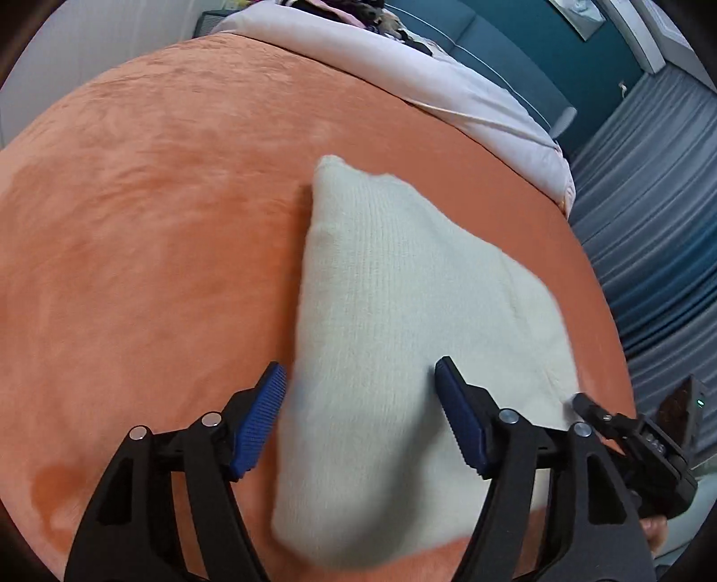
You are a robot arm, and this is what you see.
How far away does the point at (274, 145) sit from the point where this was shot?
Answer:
259 mm
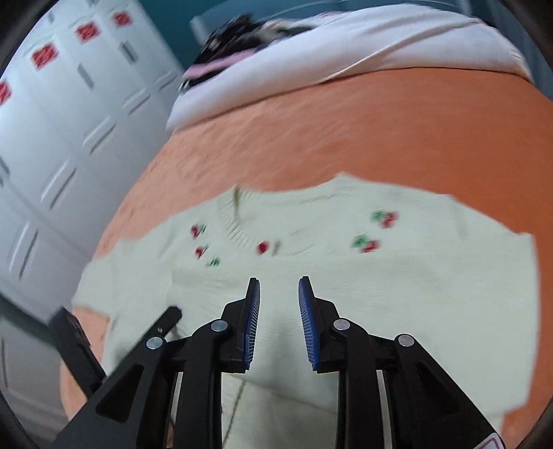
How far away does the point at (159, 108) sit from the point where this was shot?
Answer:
1223 mm
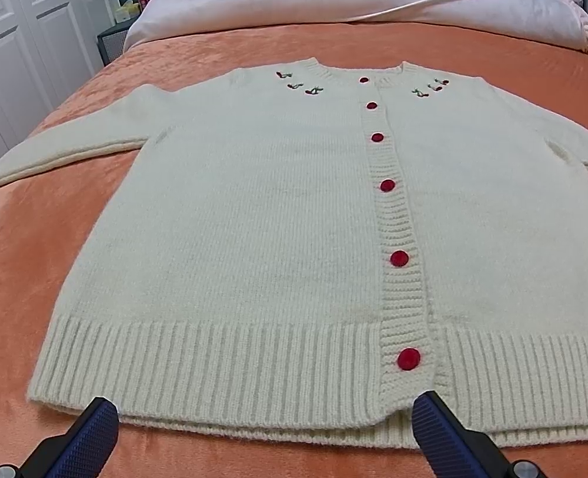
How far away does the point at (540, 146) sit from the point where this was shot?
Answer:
339 mm
